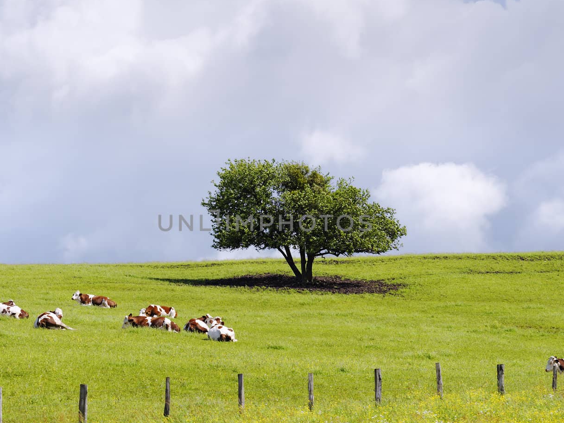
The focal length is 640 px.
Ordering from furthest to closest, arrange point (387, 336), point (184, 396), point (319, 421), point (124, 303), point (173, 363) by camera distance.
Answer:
point (124, 303) > point (387, 336) > point (173, 363) > point (184, 396) > point (319, 421)

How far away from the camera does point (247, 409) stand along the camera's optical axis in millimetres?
17776

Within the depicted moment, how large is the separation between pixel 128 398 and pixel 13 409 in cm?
335

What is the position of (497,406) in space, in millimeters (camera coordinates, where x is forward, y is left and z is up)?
(18536, -6243, -5633)

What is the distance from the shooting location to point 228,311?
42727 millimetres

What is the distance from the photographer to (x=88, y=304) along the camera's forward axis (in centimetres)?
4174

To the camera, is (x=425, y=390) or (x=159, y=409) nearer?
(x=159, y=409)

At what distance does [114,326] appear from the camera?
106ft

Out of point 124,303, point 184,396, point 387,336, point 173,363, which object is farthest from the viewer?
point 124,303

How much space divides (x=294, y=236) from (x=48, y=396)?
39.6 meters

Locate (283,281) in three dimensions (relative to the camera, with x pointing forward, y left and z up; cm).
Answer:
(5904, -12, -654)

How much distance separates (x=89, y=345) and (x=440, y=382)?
14.6 meters

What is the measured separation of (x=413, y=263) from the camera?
71577 mm

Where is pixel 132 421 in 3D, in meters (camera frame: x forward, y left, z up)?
(16.56, 3.94, -5.53)

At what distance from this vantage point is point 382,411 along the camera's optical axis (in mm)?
17621

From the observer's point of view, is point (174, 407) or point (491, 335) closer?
point (174, 407)

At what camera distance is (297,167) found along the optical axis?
65.5 m

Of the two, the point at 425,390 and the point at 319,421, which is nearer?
the point at 319,421

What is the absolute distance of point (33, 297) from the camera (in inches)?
1692

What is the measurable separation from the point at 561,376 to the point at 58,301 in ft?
100

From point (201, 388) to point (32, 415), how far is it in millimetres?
5645

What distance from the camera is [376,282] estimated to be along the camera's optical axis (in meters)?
59.0

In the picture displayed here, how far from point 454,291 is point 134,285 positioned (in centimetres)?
2708
